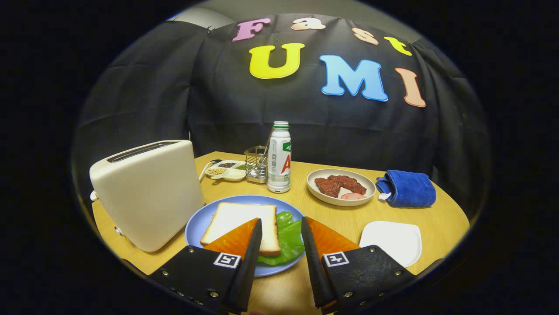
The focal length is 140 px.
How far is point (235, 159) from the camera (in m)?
0.68
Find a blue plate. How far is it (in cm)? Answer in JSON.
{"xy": [198, 227], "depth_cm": 19.8}
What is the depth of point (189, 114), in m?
0.78
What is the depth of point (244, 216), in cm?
19.4
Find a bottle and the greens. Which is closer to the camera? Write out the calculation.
Bottle: at (279, 159), depth ≈ 35.6 cm
Greens: at (289, 238), depth ≈ 17.8 cm
Comparison: 17.8 < 35.6
Closer to the camera: greens
